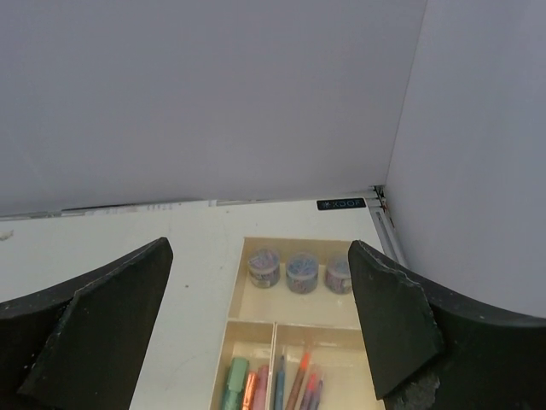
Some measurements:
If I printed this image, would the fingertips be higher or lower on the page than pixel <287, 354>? Higher
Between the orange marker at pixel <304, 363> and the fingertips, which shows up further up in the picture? The fingertips
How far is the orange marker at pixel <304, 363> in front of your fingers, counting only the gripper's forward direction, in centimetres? Around 6 centimetres
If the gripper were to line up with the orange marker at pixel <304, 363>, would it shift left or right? Right
